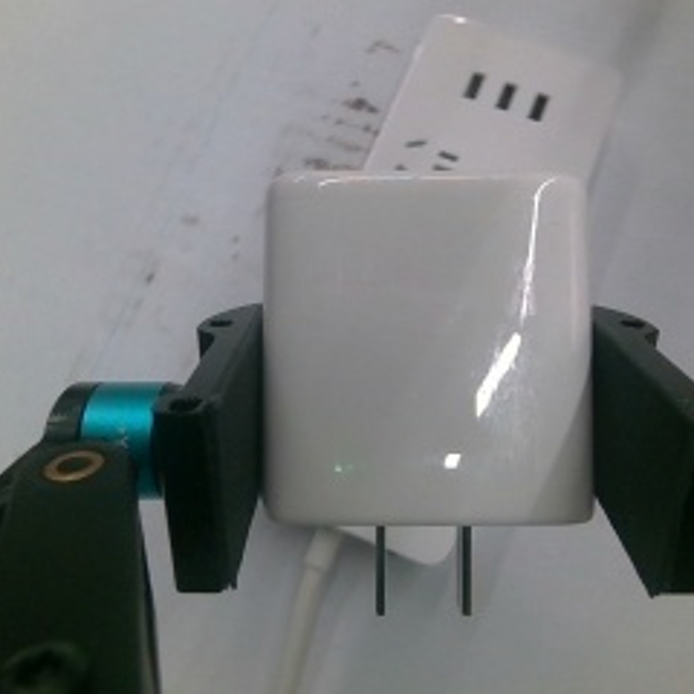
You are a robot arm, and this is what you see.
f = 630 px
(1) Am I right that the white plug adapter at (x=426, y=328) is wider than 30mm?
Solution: yes
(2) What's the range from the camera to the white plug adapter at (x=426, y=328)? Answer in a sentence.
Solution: Measured from the camera, the white plug adapter at (x=426, y=328) is 95mm away.
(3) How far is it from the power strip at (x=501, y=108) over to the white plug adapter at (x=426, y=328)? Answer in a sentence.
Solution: The segment joining the power strip at (x=501, y=108) and the white plug adapter at (x=426, y=328) has a length of 194mm.
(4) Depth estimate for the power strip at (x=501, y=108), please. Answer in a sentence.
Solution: The camera sees the power strip at (x=501, y=108) at a depth of 257mm.
